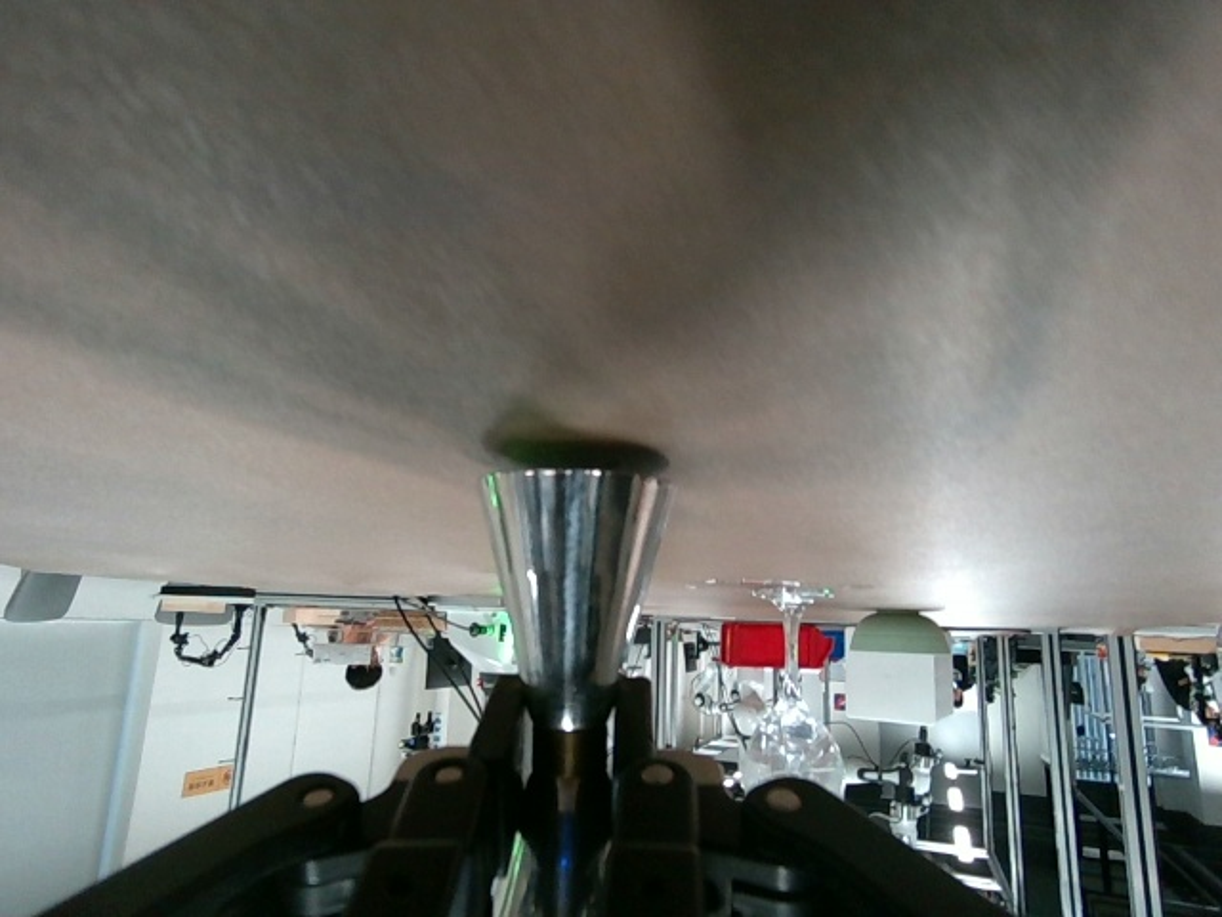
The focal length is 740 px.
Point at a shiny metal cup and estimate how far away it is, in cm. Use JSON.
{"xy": [575, 530], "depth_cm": 13.4}
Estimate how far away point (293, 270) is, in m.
0.073
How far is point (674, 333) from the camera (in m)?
0.086
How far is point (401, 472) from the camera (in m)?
0.172
